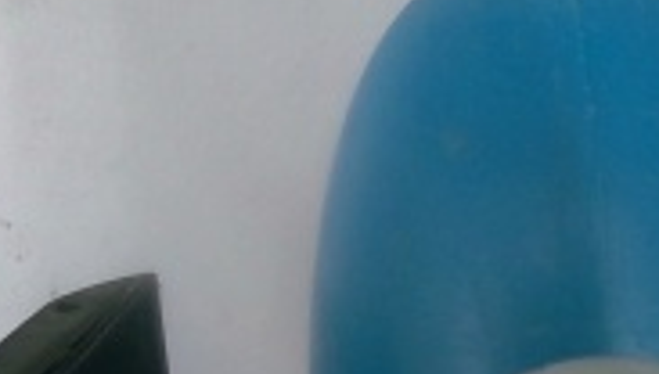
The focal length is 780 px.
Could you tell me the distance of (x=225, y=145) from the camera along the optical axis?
23.7cm

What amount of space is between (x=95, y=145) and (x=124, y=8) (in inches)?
1.59

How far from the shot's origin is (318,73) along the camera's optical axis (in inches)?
9.03

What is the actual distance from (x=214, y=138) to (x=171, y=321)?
0.196 ft

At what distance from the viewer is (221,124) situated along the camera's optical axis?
236 mm

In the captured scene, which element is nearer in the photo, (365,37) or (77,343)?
(77,343)

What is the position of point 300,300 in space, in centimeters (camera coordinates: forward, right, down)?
(24.2, -0.8, 3.5)

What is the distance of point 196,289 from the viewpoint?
24.6cm

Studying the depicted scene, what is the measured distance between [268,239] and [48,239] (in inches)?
2.67

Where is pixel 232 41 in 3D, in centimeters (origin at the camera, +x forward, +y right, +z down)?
(23.1, -2.6, -4.1)

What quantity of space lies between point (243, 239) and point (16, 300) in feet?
0.248

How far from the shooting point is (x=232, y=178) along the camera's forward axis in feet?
0.782

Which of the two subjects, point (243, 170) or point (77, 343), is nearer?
point (77, 343)

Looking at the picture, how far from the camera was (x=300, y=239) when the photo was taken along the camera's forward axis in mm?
239

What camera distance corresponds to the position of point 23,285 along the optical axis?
0.254 meters

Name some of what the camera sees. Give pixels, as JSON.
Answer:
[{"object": "blue bottle", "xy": [574, 224]}]

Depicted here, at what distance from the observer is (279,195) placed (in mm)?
237
